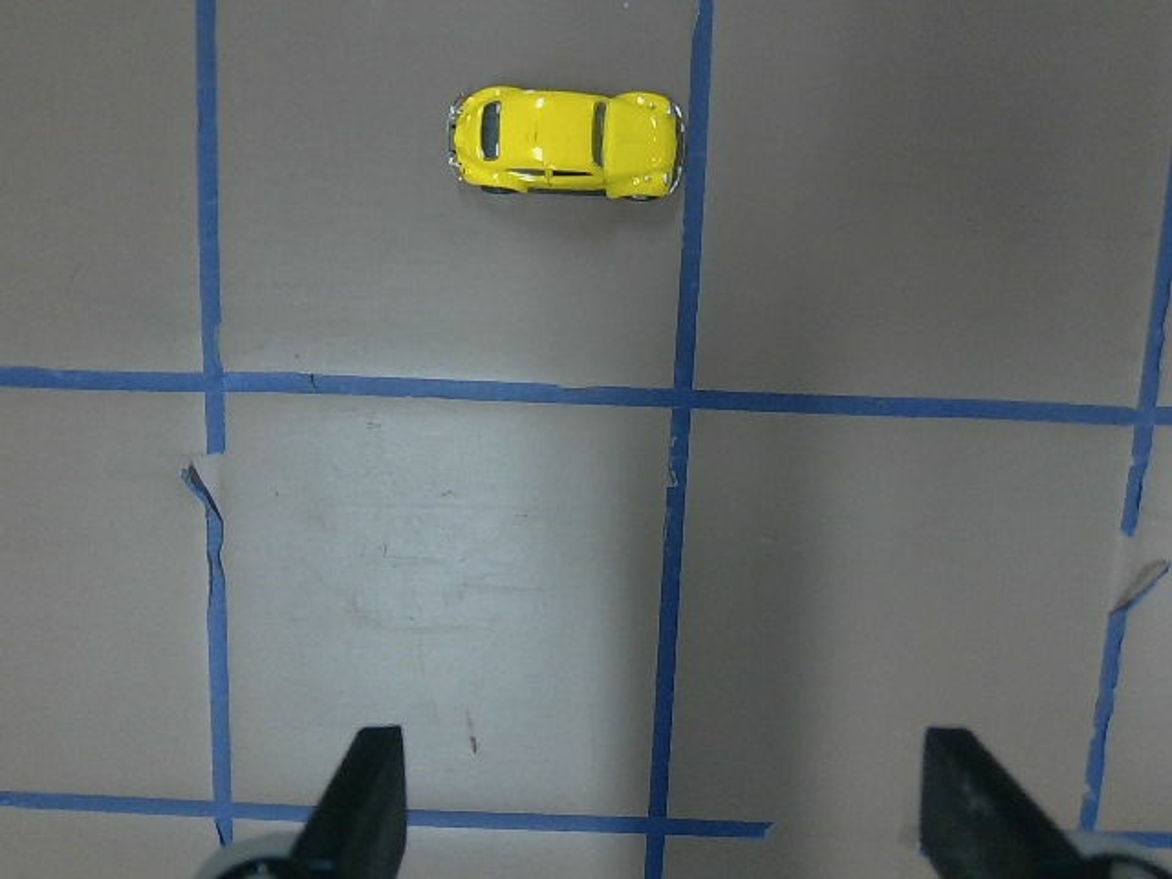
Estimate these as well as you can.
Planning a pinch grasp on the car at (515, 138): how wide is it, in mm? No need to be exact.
46 mm
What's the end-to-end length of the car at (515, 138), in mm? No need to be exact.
113 mm
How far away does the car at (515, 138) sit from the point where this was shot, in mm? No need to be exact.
392 mm
